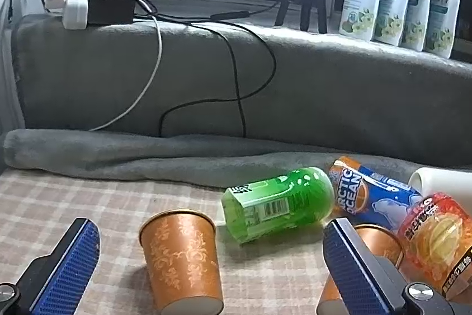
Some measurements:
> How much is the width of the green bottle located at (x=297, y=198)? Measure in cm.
The green bottle located at (x=297, y=198): about 5.7 cm.
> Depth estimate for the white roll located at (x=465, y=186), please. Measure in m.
Looks like 0.354 m.
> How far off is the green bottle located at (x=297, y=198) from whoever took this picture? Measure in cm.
35.5 cm, roughly.
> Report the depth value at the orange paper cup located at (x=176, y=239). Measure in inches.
Around 10.8 in.
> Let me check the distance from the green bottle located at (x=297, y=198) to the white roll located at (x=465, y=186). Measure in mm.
roughly 237 mm
